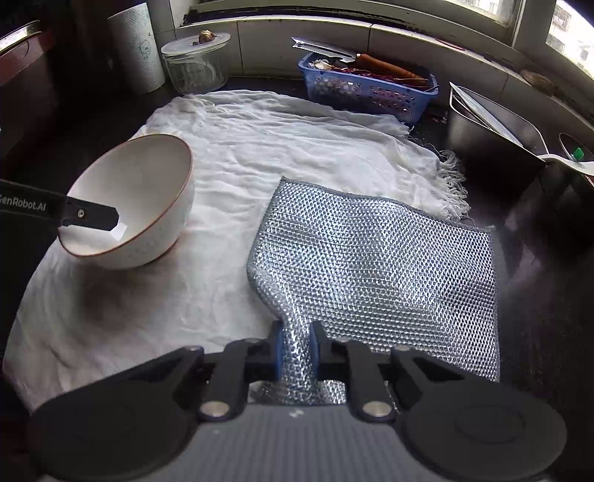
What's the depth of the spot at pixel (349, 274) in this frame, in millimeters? Approximately 180 mm.
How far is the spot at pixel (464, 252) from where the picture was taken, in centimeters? Roughly 18.4 cm.
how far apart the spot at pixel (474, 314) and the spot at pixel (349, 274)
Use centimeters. That's roughly 9.4 cm.
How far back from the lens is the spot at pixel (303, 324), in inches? I'd estimate 5.9 in.
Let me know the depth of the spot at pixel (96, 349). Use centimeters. Estimated at 15.5 cm.
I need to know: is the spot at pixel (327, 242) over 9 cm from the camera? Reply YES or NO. YES
